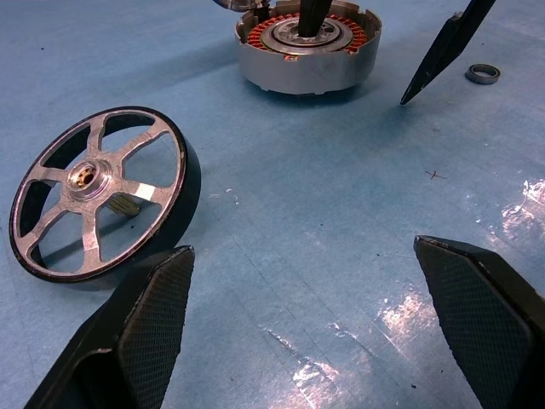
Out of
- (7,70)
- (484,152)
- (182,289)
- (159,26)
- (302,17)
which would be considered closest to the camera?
(182,289)

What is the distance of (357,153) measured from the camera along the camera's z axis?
0.616 feet

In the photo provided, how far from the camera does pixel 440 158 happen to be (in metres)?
0.18

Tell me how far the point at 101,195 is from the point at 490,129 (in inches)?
8.37

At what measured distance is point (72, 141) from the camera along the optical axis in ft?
0.55

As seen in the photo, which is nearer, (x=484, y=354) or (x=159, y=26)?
(x=484, y=354)

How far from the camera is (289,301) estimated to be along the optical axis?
0.13 meters

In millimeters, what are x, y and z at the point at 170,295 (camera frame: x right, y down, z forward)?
(-26, 22, 85)

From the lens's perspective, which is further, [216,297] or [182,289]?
[216,297]

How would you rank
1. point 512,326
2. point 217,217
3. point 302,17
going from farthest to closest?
point 302,17
point 217,217
point 512,326

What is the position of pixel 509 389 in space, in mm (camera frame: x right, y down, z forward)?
(46, 35, 65)

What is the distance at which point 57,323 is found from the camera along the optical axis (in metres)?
0.13

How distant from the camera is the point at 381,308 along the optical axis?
130mm

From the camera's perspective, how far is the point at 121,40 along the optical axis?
29.3 centimetres

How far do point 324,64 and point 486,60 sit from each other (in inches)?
5.48

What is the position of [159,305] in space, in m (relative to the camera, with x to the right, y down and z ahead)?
(-0.026, 0.023, 0.077)

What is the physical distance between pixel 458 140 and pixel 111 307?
0.20 meters

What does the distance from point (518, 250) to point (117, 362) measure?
16.0 cm

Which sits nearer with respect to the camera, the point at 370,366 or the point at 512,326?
the point at 512,326

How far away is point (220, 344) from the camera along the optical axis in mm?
123

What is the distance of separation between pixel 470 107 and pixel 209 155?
0.17 m

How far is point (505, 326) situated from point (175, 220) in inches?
4.30

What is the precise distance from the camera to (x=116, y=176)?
0.14m
